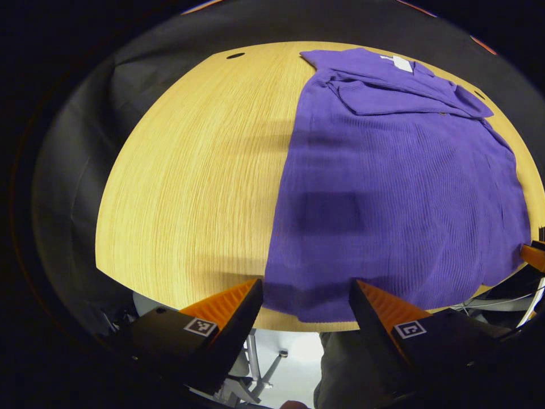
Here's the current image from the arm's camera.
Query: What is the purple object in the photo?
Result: It appears to be a garment made of fabric.
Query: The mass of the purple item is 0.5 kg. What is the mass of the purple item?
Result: The mass of the purple item is 0.5 kg.
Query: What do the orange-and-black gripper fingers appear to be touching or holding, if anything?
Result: The edge of the purple fabric
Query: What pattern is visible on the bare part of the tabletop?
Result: The tabletop shows a fine, streaked wood grain.
Query: Next: the surface at (x=178, y=112) or the wooden table @ (x=192, y=170), which is closer to the camera?
Result: the wooden table @ (x=192, y=170)
Query: Say the depth of the surface at (x=426, y=254). (Unit: millimeters) No need to be exact.
Result: roughly 113 mm
